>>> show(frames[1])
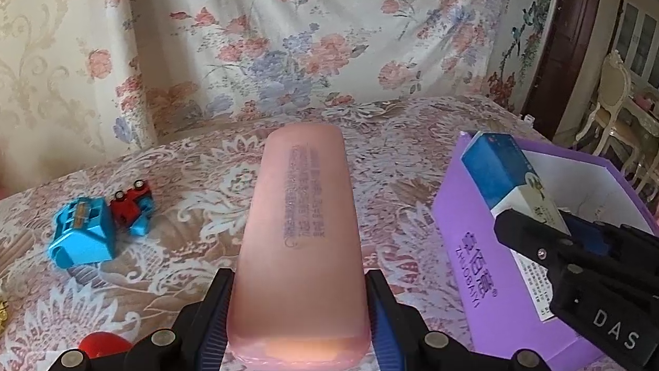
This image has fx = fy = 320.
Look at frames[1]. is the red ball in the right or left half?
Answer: left
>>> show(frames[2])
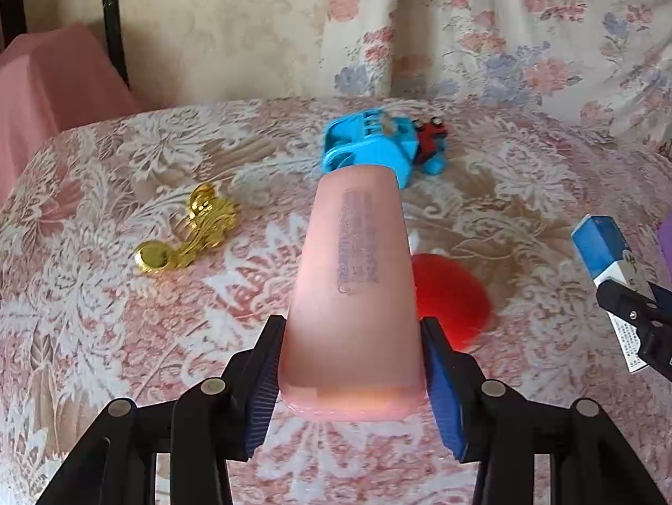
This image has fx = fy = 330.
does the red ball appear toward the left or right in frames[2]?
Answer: right
